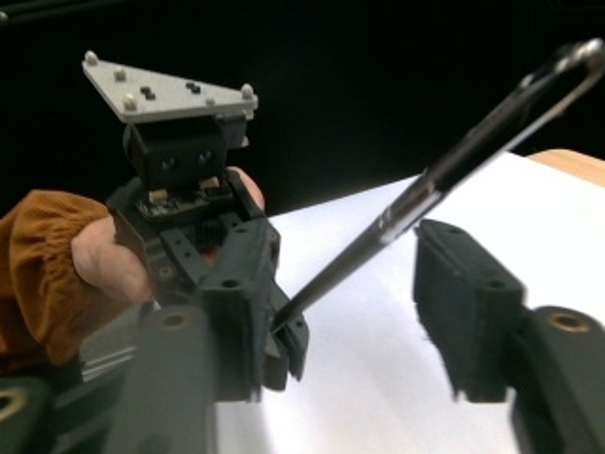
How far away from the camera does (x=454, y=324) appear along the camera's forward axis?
0.078 meters

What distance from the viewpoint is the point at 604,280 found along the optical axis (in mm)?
327

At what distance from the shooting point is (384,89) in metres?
1.272

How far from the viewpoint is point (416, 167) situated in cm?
142.1

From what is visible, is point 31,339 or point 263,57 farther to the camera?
point 263,57

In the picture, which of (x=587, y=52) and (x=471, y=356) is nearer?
(x=587, y=52)

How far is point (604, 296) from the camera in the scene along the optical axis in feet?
1.025

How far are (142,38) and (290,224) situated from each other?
80.2 cm

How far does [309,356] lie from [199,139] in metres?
0.196

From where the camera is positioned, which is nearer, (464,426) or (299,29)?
(464,426)

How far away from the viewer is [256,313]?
0.276 ft

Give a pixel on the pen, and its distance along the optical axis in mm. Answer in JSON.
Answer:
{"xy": [464, 150], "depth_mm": 66}

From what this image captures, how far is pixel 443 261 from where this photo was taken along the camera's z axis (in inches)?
3.24

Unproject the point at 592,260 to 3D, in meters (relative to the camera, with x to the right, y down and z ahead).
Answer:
(0.251, 0.029, 0.349)

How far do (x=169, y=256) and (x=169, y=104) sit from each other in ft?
0.222

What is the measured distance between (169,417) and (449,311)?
0.054m

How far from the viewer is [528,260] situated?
1.203 feet

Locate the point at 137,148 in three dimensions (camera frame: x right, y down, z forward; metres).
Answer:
(-0.077, -0.037, 0.191)
